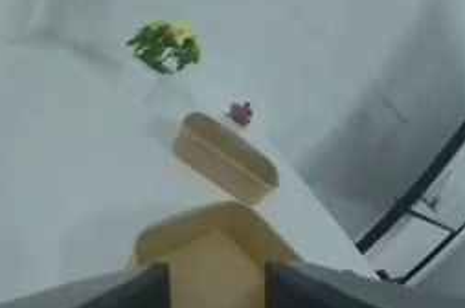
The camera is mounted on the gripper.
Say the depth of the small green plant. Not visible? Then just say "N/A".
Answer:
16.9 in.
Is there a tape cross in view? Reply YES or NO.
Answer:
NO.
